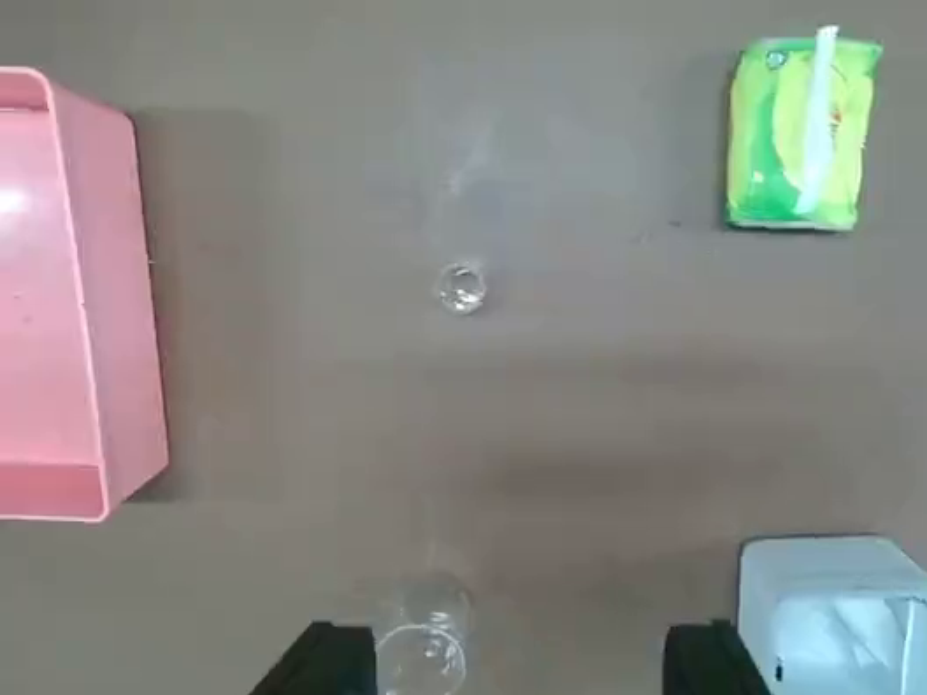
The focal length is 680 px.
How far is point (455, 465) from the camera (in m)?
0.618
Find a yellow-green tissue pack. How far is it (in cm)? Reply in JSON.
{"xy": [801, 92], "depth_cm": 47.7}
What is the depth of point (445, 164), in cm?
55.2
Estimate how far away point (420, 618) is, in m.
0.659
